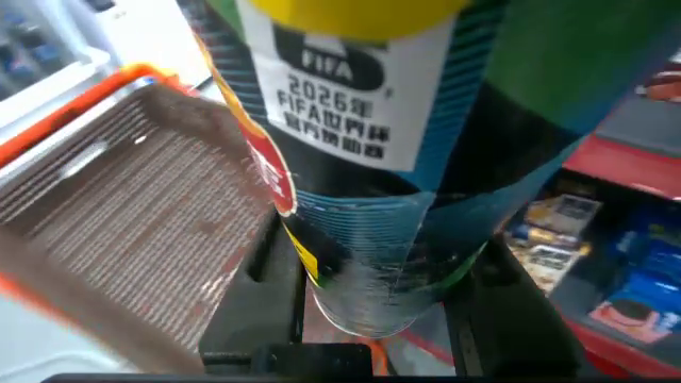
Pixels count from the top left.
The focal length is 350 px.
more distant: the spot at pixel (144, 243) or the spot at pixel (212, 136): The spot at pixel (212, 136).
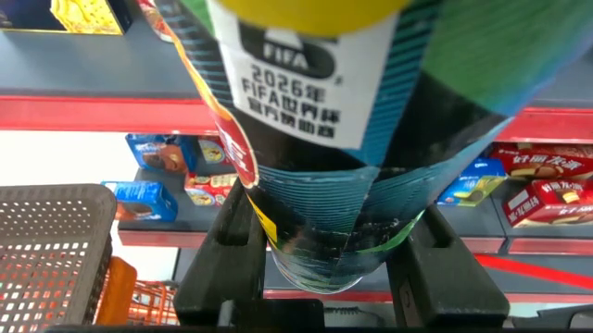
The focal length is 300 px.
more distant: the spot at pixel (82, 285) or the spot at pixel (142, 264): The spot at pixel (142, 264).
